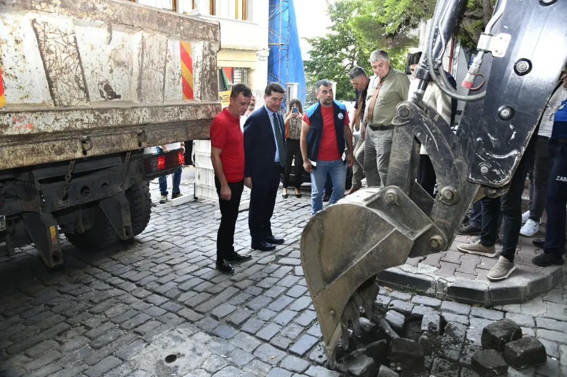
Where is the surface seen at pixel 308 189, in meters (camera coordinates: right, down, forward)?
(0.49, 0.02, 8.34)

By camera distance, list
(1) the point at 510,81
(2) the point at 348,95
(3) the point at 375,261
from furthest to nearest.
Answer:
(2) the point at 348,95 > (3) the point at 375,261 > (1) the point at 510,81

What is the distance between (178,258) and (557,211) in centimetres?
423

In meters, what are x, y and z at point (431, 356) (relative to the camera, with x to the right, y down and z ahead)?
(1.10, 1.25, 3.13)

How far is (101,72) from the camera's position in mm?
3541

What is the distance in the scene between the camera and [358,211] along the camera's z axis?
2.43m

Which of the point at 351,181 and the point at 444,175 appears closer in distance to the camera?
the point at 444,175

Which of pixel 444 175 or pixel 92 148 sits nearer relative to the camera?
pixel 444 175

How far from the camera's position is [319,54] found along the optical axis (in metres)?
29.5

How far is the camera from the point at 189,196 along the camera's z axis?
24.8 ft

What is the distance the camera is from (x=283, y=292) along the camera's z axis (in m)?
4.17

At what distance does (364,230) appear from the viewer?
2.43 meters

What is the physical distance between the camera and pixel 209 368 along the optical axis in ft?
9.92

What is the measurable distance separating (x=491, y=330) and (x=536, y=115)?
193cm

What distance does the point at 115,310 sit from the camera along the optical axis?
12.6 feet

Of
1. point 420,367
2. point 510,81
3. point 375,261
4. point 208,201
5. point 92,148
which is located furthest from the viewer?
point 208,201

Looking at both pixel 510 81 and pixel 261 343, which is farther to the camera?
pixel 261 343

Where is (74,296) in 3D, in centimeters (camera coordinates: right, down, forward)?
(-204, 106, 411)

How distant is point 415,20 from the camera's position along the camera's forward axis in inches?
287

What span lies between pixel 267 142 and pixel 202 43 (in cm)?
135

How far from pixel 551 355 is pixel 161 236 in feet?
15.0

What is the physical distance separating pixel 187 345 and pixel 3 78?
2.34 meters

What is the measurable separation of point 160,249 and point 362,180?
5057 millimetres
